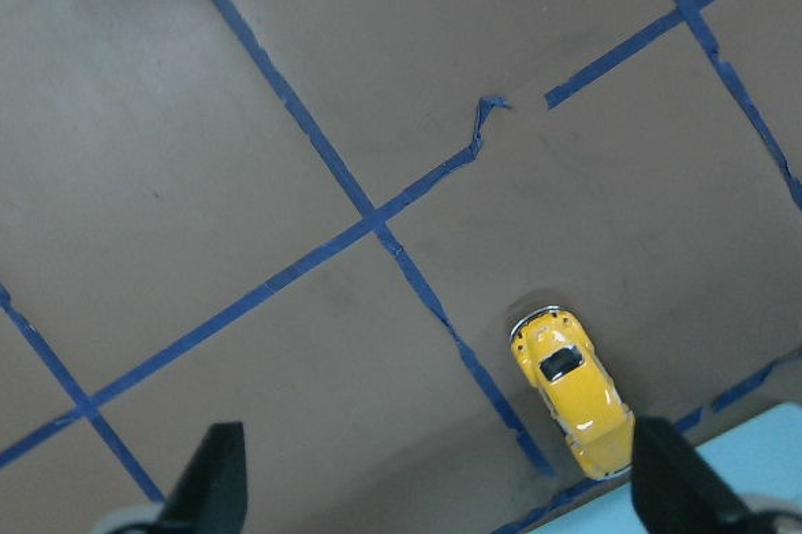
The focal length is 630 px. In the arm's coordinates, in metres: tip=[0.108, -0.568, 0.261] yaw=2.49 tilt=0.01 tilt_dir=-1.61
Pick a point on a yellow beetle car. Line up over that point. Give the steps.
Yellow beetle car: pixel (554, 350)
Going straight down, the gripper lands at: (409, 259)
Offset right in the image ≈ 0.090 m
Offset up in the image ≈ -0.054 m
Image right, in the arm's axes = (cos(yaw), sin(yaw)) = (cos(2.49), sin(2.49)) = (-0.795, 0.606)
Image up, in the arm's axes = (-sin(yaw), cos(yaw)) = (-0.606, -0.795)
Move = offset right × image right + offset up × image up = 0.090 × (-0.795, 0.606) + (-0.054) × (-0.606, -0.795) = (-0.039, 0.097) m
New position = tip + move = (0.108, -0.568) + (-0.039, 0.097) = (0.069, -0.471) m
Distance to move = √((-0.039)² + 0.097²) = 0.105 m
Lined up to begin with (within 0.02 m)? 0.105 ≥ 0.02, so no
